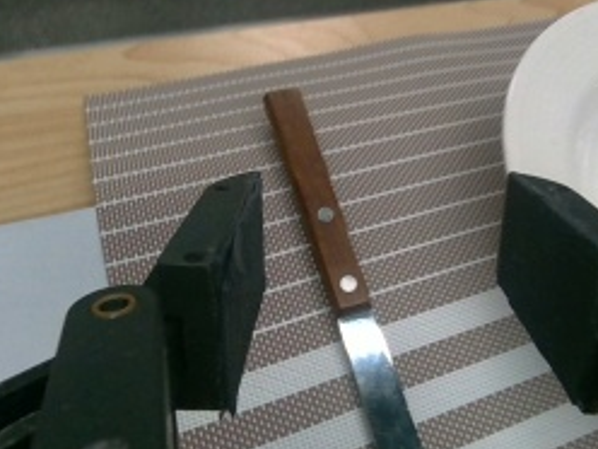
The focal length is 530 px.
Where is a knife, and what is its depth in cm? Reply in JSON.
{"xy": [391, 438], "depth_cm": 16.6}
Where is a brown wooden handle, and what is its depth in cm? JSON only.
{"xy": [321, 211], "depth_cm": 19.5}
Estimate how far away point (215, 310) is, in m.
0.07
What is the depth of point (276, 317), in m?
0.18
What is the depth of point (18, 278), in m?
0.18
